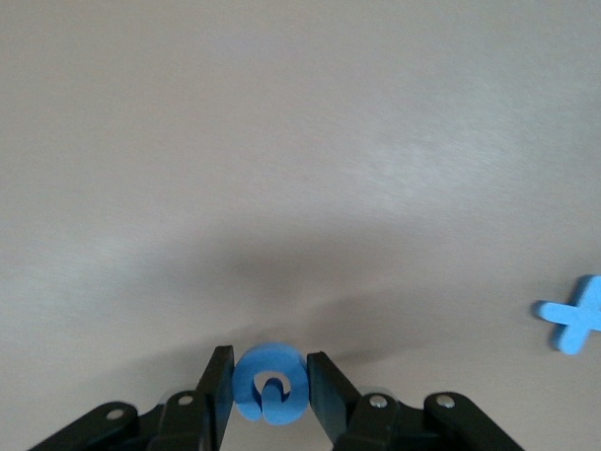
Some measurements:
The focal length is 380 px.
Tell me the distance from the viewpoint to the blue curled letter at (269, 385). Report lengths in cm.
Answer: The depth of the blue curled letter at (269, 385) is 14.3 centimeters.
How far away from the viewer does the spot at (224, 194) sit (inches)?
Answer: In camera coordinates, the spot at (224, 194) has a depth of 7.7 inches.
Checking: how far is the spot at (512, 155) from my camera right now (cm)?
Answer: The spot at (512, 155) has a depth from the camera of 17.6 centimeters.
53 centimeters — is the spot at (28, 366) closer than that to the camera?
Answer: Yes.
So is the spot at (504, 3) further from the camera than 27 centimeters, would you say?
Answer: No.
